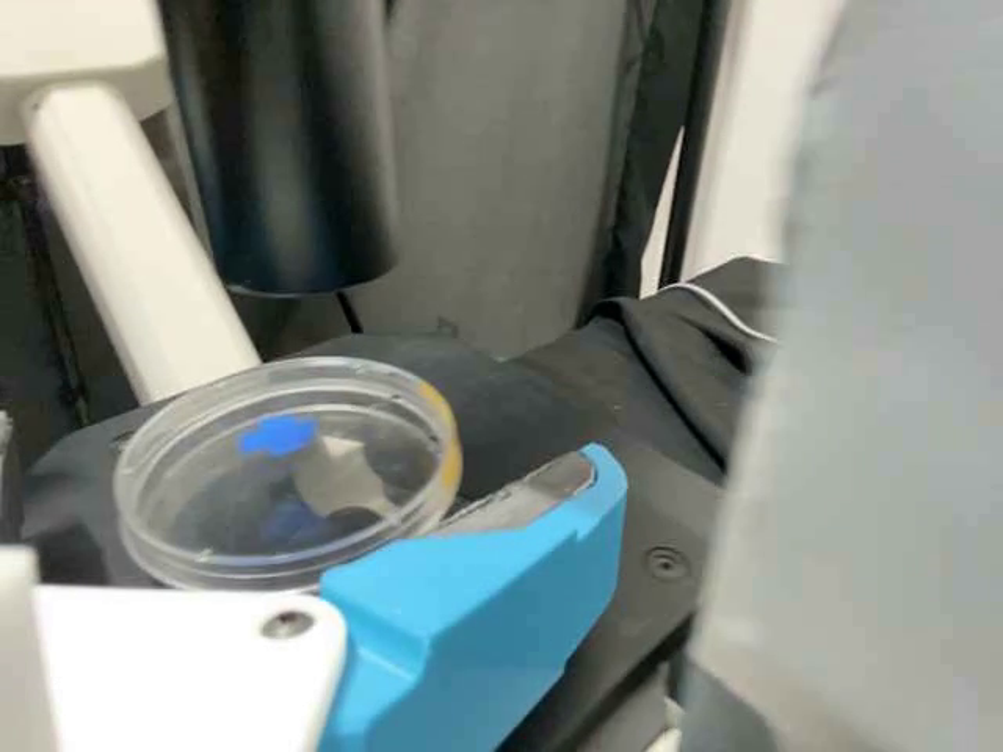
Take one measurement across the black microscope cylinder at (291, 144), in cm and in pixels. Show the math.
Physical size ≈ 4.2 cm
Opposite edges: (189, 150), (390, 139)
Apparent size = √((390 − 189)² + (150 − 139)²) = 201 px
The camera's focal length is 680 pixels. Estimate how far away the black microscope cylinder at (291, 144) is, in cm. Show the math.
Depth = focal length × physical size ÷ apparent size = 680 × 4.2 ÷ 201 = 14.2 cm
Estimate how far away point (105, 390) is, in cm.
83.8
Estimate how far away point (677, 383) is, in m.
0.61
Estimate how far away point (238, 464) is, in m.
0.21
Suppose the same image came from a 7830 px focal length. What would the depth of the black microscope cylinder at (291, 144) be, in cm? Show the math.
Depth = focal length × physical size ÷ apparent size = 7830 × 4.2 ÷ 201 = 163.6 cm
